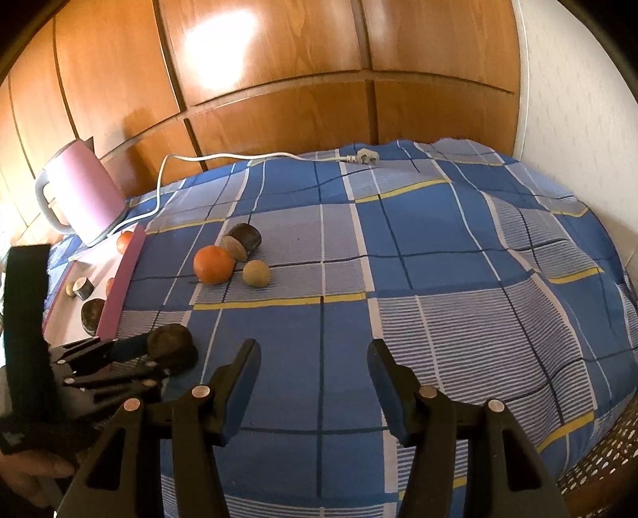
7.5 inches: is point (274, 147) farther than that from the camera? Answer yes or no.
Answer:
yes
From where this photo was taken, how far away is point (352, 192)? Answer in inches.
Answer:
12.2 inches
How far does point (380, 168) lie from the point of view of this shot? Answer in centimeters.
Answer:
29.9 centimeters
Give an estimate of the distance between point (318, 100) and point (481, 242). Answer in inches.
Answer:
15.4 inches
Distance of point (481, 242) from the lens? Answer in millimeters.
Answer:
221 millimeters
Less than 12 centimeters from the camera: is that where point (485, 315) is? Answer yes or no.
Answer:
no
